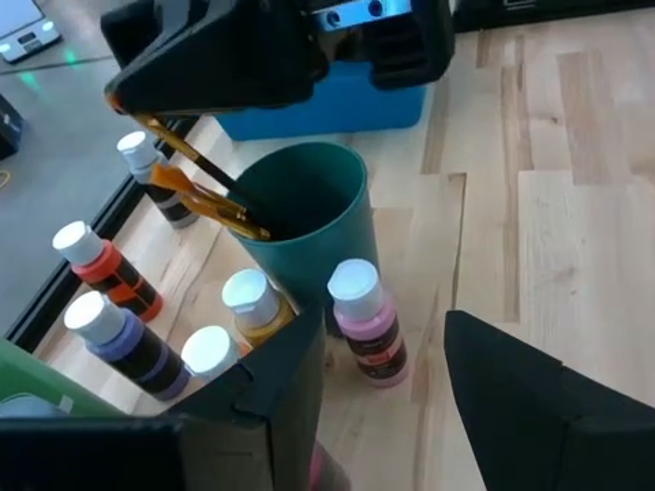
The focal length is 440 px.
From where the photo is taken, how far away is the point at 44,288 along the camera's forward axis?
426 millimetres

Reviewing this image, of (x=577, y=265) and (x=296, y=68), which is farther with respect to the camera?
(x=577, y=265)

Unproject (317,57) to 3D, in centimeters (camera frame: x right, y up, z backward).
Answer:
(-0.4, 8.4, -19.9)

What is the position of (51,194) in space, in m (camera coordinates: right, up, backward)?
(-1.442, 0.267, -2.353)

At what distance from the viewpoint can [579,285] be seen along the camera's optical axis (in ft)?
0.97

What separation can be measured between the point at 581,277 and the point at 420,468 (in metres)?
0.17

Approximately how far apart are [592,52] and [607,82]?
62 mm

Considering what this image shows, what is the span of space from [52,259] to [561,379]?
7.485 feet

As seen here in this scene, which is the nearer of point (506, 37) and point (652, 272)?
point (652, 272)

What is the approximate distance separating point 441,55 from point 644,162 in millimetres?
279

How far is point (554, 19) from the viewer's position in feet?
1.74

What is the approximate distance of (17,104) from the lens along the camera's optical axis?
330.0 cm

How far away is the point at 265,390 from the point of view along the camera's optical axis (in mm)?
66

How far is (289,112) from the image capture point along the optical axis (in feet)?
1.59

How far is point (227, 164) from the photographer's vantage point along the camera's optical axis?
1.690 feet

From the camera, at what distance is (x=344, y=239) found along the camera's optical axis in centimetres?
23.9

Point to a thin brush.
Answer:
[188,153]

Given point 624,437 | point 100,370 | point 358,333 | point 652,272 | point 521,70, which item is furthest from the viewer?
point 521,70
